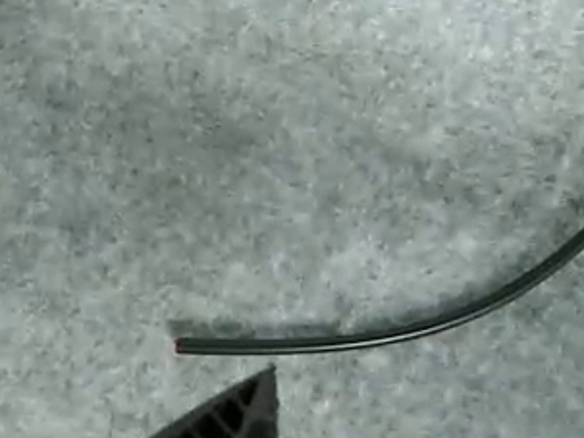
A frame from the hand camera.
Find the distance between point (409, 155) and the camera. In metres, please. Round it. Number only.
0.20
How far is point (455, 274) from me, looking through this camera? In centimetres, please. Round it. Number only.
19
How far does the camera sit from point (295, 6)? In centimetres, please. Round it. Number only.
21
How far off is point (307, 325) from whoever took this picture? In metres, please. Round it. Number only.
0.19
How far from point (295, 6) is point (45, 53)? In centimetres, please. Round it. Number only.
6
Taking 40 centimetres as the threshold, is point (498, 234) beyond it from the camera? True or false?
false
